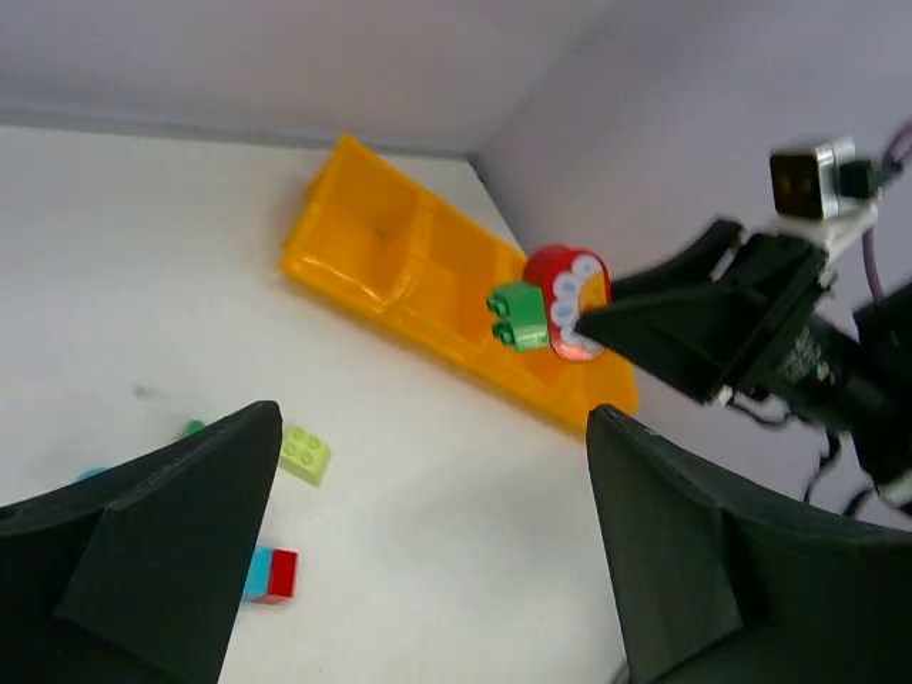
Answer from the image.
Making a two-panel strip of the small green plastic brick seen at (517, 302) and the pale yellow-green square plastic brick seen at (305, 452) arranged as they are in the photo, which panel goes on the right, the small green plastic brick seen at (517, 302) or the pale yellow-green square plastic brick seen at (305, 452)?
the small green plastic brick

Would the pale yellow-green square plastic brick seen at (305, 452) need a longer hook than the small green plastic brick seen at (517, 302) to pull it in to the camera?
yes

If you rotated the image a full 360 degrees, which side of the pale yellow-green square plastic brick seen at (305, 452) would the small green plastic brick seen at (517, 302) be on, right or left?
right

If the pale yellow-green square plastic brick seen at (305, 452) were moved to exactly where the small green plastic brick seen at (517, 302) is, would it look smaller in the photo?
no

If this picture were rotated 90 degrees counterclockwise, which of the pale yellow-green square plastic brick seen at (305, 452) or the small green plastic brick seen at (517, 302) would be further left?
the small green plastic brick

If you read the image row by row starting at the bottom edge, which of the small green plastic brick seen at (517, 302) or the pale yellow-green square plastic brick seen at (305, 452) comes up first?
the pale yellow-green square plastic brick

